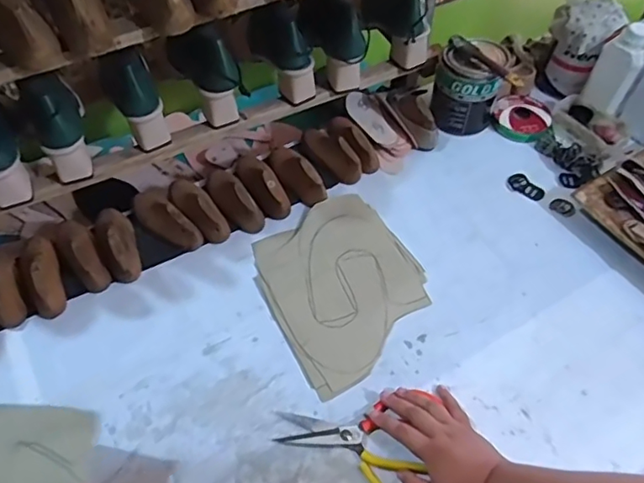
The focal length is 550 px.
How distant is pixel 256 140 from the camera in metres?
1.171

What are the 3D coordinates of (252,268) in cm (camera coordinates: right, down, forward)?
(-10.3, 4.0, 81.1)

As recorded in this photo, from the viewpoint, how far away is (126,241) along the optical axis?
78.6cm

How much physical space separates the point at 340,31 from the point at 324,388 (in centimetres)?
51.5

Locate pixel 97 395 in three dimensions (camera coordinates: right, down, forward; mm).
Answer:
(-288, 198, 697)

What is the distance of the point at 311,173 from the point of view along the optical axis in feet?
2.784

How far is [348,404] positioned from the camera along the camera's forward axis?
27.25 inches

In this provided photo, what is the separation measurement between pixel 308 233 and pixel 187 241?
0.594 feet

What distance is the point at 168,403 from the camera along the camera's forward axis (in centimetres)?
69.7

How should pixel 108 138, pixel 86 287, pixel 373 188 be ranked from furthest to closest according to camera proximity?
pixel 108 138, pixel 373 188, pixel 86 287

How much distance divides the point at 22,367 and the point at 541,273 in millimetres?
722

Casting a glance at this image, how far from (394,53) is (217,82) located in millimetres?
309

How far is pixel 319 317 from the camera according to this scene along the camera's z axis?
75.8 centimetres

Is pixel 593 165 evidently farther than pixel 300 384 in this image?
Yes

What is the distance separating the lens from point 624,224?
802 millimetres

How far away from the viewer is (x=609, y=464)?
2.160ft

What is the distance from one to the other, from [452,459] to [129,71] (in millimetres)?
617

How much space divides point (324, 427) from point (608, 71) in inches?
29.51

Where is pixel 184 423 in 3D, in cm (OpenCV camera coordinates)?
(-17.2, 22.8, 68.4)

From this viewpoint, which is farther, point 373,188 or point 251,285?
point 373,188

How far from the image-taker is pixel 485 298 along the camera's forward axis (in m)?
0.779

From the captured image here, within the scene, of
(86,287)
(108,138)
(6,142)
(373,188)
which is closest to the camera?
(6,142)

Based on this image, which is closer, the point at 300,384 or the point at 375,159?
the point at 300,384
